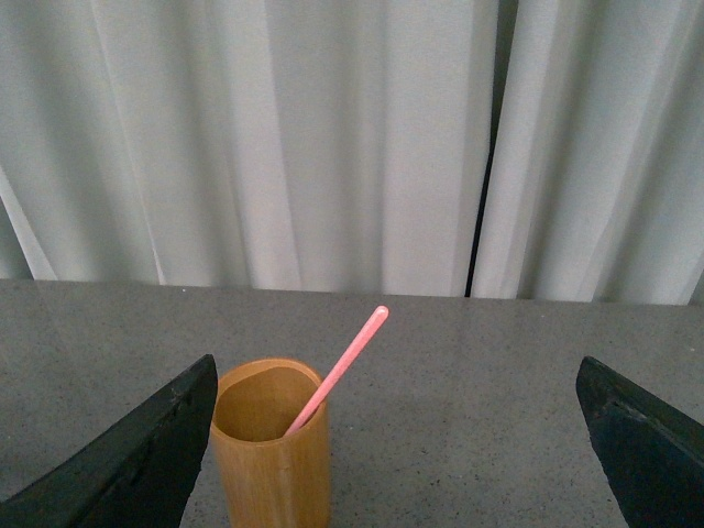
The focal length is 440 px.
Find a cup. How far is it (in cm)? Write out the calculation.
Location: (275, 475)
Opposite edges: (214, 446), (328, 442)
Apparent span = √((328 − 214)² + (446 − 442)²) = 114 px
Physical span ≈ 7.5 cm
Distance from the camera = focal length × physical span / apparent span = 440 × 7.5 / 114 = 28.9 cm
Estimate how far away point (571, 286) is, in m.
0.630
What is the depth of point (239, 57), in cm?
48.9
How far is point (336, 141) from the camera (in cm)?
54.8
